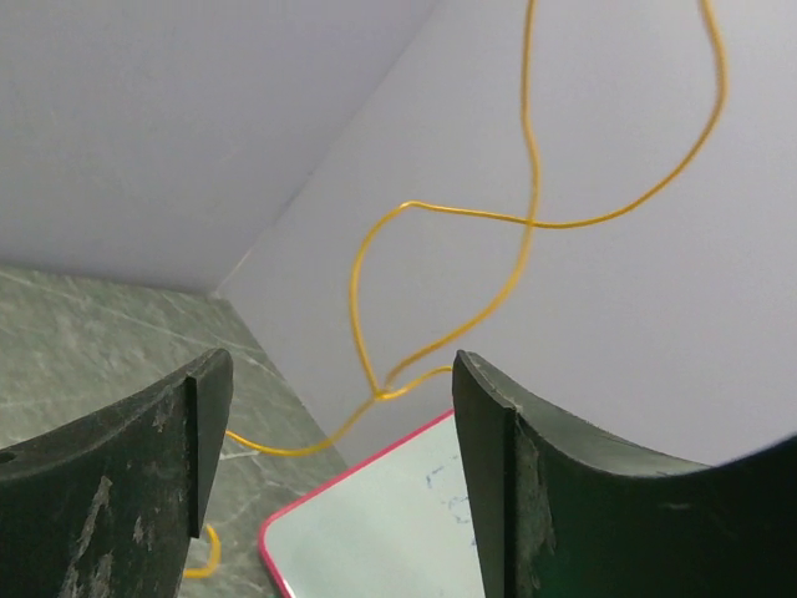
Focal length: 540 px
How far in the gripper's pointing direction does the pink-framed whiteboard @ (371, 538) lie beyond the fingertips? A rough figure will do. About 7 centimetres along the axis.
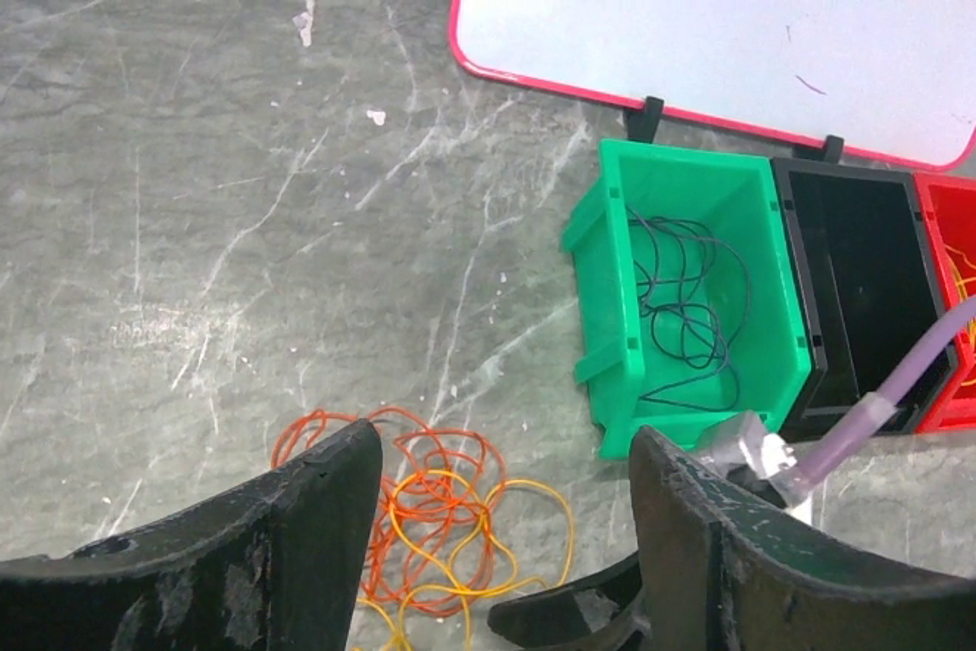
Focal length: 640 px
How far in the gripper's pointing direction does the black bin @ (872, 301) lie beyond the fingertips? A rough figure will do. About 25 centimetres along the axis.
